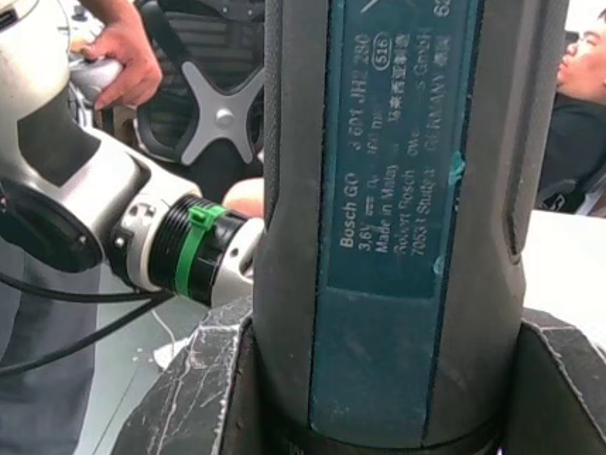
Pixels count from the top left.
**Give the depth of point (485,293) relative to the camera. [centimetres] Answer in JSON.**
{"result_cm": 6.6}

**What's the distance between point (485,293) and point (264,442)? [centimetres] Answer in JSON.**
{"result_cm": 4.0}

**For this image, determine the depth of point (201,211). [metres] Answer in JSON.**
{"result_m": 0.300}

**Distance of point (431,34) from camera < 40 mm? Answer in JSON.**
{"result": false}

